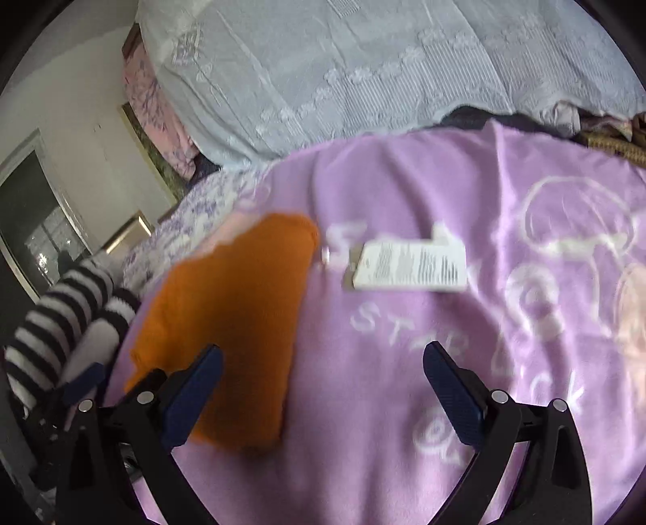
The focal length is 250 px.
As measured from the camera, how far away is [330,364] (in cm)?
15.3

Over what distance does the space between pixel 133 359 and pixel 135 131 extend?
166.4cm

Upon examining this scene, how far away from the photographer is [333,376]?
14.8 cm

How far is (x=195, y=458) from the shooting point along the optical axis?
12.6cm

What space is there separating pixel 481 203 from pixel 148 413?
0.282m

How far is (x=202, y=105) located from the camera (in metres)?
0.611

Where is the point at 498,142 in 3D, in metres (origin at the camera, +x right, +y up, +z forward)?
(0.235, 0.176, 0.240)

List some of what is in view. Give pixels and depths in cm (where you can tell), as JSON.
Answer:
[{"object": "white paper tag", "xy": [410, 267], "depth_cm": 17.3}, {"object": "window", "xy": [32, 227]}]

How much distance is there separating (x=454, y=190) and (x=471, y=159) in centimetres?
7.4

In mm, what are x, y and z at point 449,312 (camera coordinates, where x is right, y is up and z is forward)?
(85, -27, 153)

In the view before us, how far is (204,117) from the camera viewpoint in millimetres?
656

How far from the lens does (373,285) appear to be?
0.177 meters

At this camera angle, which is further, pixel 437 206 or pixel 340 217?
pixel 340 217

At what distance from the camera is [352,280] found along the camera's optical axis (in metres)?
0.190

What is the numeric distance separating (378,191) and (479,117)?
1.044ft

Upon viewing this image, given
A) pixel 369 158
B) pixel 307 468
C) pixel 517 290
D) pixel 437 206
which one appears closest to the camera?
pixel 307 468

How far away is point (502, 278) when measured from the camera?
153 mm

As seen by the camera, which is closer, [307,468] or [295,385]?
[307,468]
